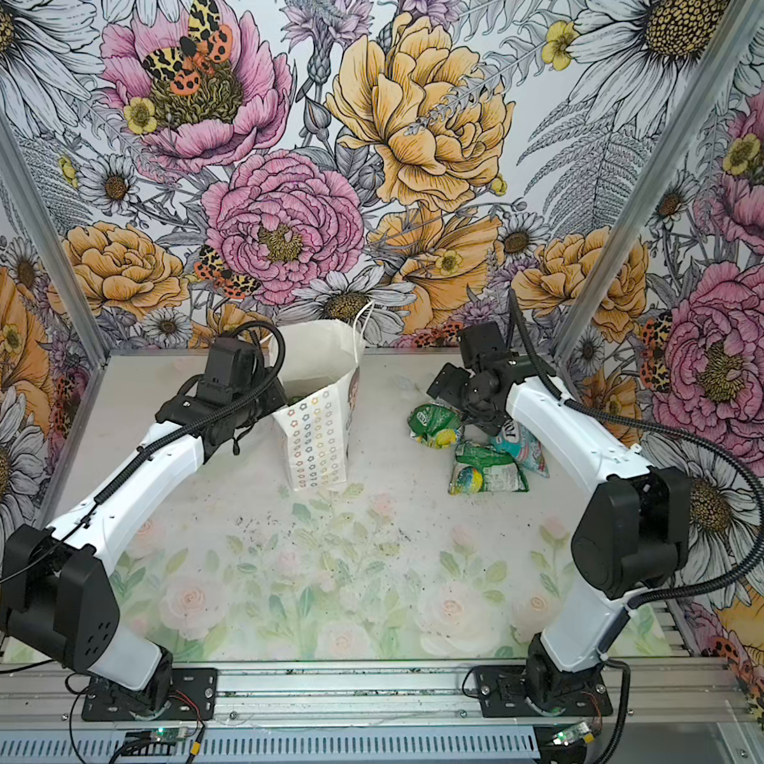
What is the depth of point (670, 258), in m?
0.905
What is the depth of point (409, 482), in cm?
100.6
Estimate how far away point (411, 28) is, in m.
0.762
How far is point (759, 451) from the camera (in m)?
0.730
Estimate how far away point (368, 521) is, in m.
0.945
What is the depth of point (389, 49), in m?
0.786
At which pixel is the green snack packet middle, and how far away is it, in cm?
(500, 473), 95.5 cm
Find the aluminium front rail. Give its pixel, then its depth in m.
(270, 712), 0.747 m
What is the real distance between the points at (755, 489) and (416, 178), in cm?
73.5
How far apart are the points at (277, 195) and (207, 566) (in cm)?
72.9
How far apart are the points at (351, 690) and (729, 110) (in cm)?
111.0
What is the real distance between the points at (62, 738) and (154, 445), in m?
0.528
